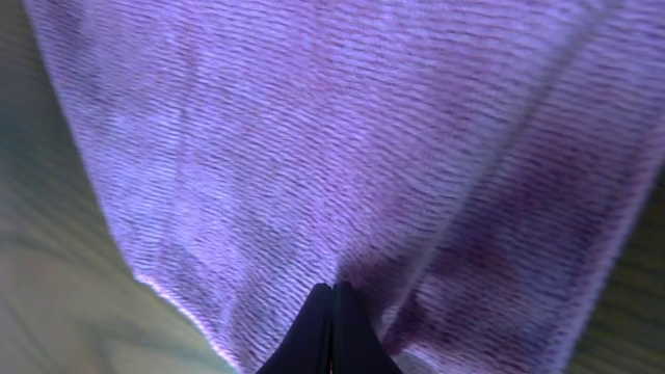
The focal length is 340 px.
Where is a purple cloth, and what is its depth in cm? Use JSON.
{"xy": [343, 135], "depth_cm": 9.5}
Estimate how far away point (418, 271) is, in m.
0.092
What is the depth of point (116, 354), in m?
0.169
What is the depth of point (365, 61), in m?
0.091
